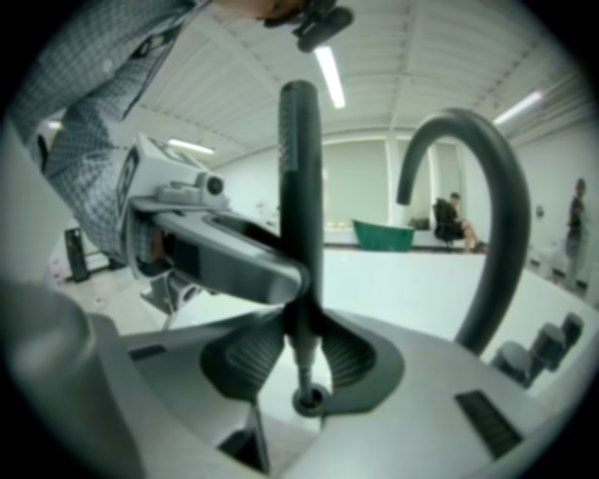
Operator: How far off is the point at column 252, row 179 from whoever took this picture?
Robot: 4.09 m
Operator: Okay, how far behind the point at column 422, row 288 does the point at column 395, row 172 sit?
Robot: 2.08 m
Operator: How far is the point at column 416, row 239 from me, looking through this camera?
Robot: 2.58 m
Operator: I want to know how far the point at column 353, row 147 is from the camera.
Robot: 2.88 m
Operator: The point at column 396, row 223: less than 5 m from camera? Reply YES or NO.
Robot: YES
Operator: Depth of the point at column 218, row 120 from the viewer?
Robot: 2.48 m
